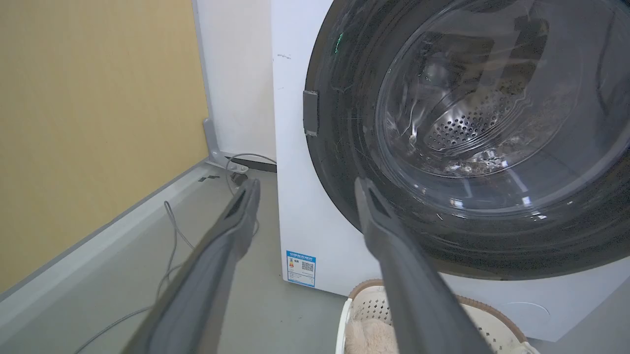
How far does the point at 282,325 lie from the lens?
0.539 meters

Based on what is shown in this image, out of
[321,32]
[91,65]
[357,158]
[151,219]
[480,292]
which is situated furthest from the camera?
[151,219]

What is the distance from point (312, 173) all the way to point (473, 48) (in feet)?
0.944

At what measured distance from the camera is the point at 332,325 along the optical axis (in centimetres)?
54.0

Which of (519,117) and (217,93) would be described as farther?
(217,93)

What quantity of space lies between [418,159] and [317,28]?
251 millimetres

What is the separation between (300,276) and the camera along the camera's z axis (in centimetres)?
57.2

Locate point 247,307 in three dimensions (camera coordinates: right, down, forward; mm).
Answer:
(-156, 331, 577)

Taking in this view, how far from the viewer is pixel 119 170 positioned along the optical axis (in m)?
0.705

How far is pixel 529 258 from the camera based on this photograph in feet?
1.107

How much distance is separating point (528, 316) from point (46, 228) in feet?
3.543

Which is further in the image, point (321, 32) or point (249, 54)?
point (249, 54)

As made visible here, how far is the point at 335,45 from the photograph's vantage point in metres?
0.287

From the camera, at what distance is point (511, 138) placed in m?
0.352

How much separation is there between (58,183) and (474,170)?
35.16 inches

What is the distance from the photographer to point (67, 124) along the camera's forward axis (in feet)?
1.820

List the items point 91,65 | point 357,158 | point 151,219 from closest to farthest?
point 357,158 → point 91,65 → point 151,219

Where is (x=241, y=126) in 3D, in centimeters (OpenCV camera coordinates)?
(-30.5, -18.8, 104.1)

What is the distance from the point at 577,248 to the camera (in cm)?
30.7

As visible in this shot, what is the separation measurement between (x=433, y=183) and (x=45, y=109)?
0.818 metres

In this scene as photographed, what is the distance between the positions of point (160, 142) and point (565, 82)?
100.1cm

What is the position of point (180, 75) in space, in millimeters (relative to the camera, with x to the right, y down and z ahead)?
(-463, -333, 844)

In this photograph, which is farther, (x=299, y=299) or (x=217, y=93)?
(x=217, y=93)
